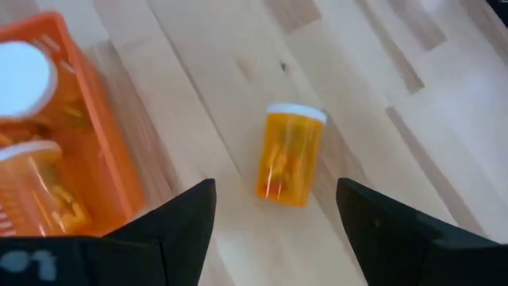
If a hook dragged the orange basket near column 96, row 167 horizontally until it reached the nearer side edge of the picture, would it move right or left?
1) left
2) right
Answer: 1)
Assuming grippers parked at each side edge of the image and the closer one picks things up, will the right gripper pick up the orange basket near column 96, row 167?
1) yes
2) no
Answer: 2)
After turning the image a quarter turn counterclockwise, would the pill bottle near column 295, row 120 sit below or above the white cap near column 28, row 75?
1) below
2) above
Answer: 2)
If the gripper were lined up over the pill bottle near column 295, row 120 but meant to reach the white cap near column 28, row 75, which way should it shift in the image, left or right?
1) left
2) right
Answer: 1)
